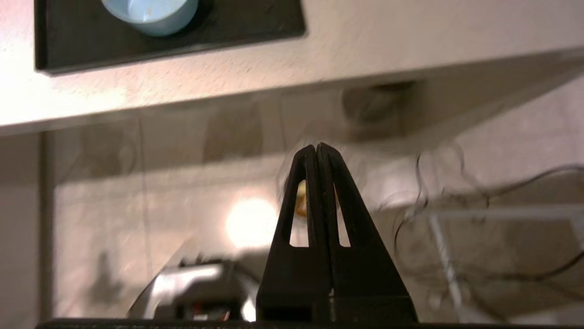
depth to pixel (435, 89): 37.0 in
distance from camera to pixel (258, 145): 48.7 in
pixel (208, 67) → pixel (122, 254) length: 42.2 in
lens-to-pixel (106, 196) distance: 47.1 in
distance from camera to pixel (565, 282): 46.2 in
